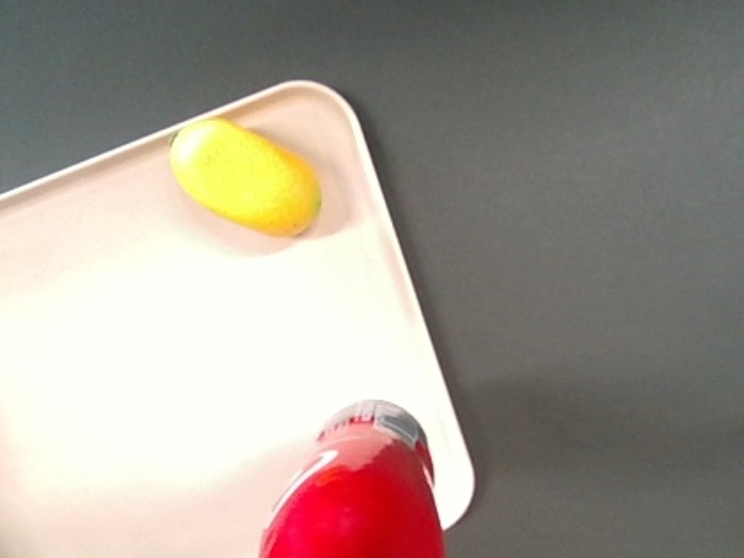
**Question:** The lemon sits toward which compass direction, west or east, if this photo was taken with the camera level and looking north?
**Answer:** West

**Question:** Which side of the lemon needs a block so the bottle located at [354, 523] can't slide sideways into it, left or right, from the camera's view?
**Answer:** Right

**Question:** Would the lemon lead if the bottle located at [354, 523] and the lemon got reeled in toward the camera together?
**Answer:** No

**Question:** Using a camera frame where z increases straight out from the lens, is the z value of the lemon larger than that of the bottle located at [354, 523]?
**Answer:** Yes

**Question:** If the photo is rotated 90 degrees clockwise, which ends up farther left: the bottle located at [354, 523] or the lemon?
**Answer:** The bottle

**Question:** If the photo is rotated 90 degrees clockwise, which ends up farther right: the bottle located at [354, 523] or the lemon?
**Answer:** The lemon

